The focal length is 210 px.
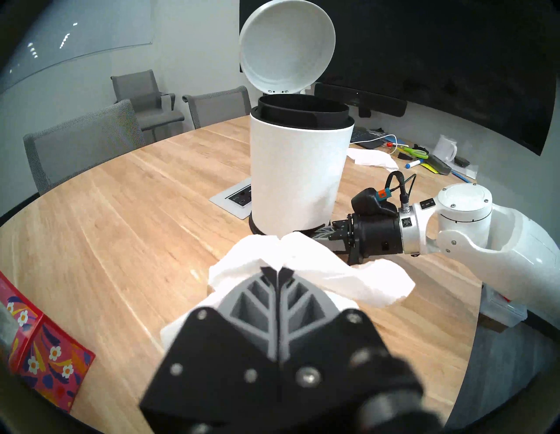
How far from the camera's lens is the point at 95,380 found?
0.680 ft

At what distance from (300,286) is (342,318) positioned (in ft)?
0.103

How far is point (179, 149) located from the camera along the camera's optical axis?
0.770 m

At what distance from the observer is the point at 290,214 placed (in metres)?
0.368

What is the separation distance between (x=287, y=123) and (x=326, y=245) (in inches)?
8.22

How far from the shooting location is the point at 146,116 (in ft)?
6.346

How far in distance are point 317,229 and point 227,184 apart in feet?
1.018

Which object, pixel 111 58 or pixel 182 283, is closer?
pixel 182 283

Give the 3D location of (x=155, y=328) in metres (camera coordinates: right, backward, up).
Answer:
(-0.178, -0.281, -0.164)

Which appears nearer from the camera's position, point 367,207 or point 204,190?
point 367,207

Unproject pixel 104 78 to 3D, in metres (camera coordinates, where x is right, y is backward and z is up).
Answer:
(-1.693, -1.660, 1.333)

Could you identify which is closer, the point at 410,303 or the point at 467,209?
the point at 467,209

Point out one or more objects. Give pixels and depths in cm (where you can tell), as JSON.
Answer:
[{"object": "red floral tissue box", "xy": [45, 364]}, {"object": "crumpled white tissue", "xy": [333, 272]}, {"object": "white pedal bin", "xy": [296, 175], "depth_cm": 32.0}]

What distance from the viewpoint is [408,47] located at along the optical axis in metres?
0.724

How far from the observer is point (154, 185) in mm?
567

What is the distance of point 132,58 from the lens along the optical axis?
5.805 ft

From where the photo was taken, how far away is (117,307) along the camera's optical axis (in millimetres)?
297

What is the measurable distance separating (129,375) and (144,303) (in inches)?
4.29
